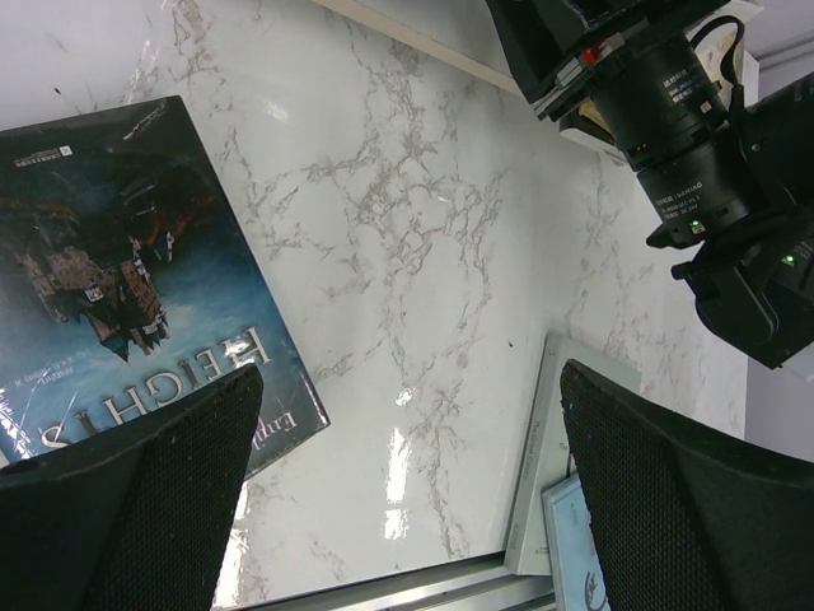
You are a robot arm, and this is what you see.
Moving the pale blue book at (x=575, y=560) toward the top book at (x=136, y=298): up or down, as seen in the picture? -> up
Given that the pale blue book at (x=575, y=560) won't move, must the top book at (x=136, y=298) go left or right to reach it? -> right
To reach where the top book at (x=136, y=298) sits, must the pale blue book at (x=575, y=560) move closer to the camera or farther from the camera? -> closer
